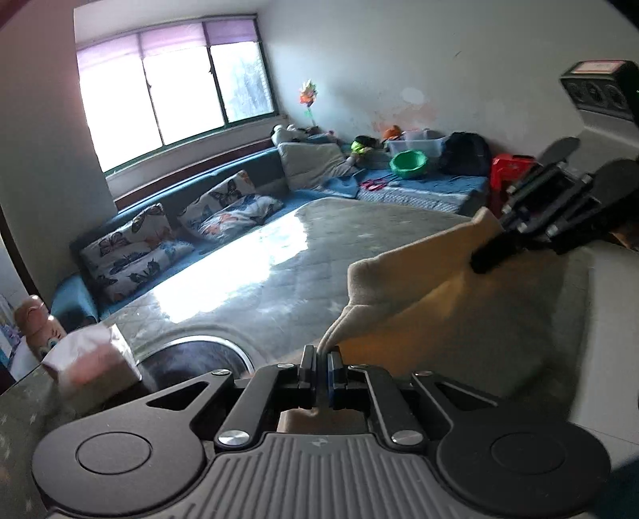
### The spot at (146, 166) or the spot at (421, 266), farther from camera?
the spot at (146, 166)

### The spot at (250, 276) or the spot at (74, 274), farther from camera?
the spot at (74, 274)

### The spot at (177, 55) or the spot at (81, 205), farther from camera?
the spot at (177, 55)

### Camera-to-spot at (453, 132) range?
about 1.77 metres

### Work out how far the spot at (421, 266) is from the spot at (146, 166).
about 2.71 metres

